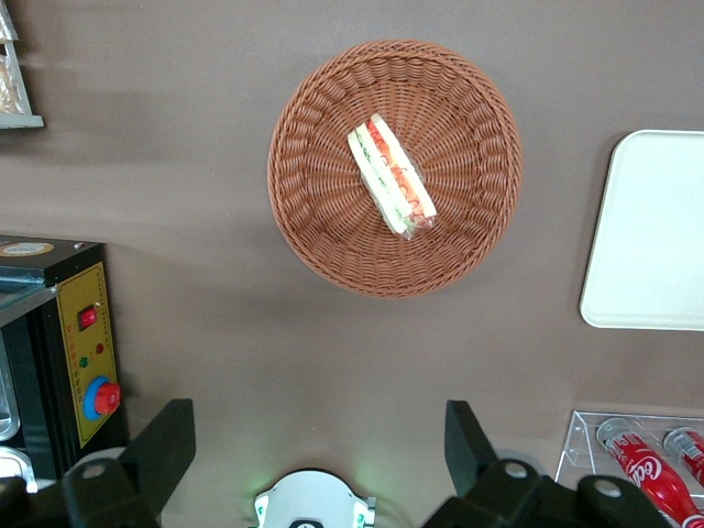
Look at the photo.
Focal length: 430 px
Input: So how far away from us is the point at (360, 86) in this picture (millimetres)? Roughly is fine. Digits only.
Output: 498
Input: So how far away from us is the point at (515, 332) in this picture (millimetres)? Roughly is fine. Digits only.
Output: 612
Input: So how far away from us is the point at (289, 298) in this picture (millimetres)? Roughly is fine. Digits only.
Output: 601
Input: So how far away from us is the point at (220, 223) in this picture (millimetres)? Roughly is fine. Digits only.
Output: 568
Input: So how far away from us is the point at (338, 90) in this picture (millimetres)? Roughly is fine. Digits only.
Output: 487
Input: So how far away from us is the point at (165, 120) in this picture (millimetres)? Roughly is fine. Digits only.
Output: 527
